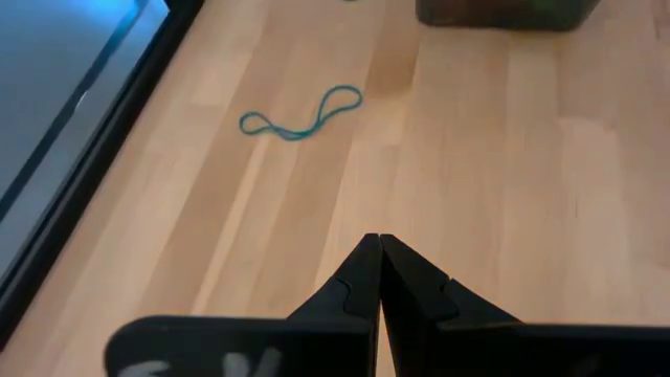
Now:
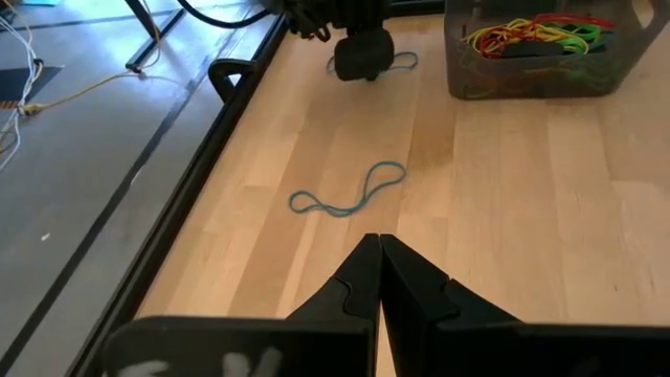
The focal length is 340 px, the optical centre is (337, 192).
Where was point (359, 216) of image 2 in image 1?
[311, 141]
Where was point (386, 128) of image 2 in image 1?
[347, 50]
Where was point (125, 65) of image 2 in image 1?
out of view
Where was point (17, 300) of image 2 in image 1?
out of view
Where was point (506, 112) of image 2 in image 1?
[470, 42]
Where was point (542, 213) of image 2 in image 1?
[491, 146]
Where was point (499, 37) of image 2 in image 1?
out of view
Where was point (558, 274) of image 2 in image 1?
[496, 204]
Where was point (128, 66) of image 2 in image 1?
out of view
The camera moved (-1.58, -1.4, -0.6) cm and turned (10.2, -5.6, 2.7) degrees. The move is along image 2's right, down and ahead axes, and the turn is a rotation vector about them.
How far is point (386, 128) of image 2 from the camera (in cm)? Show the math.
In image 1: (347, 50)
Lens distortion: small
With the camera's turn undone = (347, 50) rotated by (-10.2, 5.6, -2.7) degrees = (374, 115)
Disparity in y = 115 − 128 = -13 px
Pixels from centre = 115 − 192 = -77 px
Depth = (focal length × move down − pixels from centre × move ahead) ÷ disparity = (340 × (-1.4) − (-77) × (-0.6)) ÷ (-13) = (-476 − 46.2) ÷ (-13) = -522.2 ÷ (-13) = 40.2 cm
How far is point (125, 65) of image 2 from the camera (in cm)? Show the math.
In image 1: out of view, so can't triangulate
Depth ≈ 252.1 cm
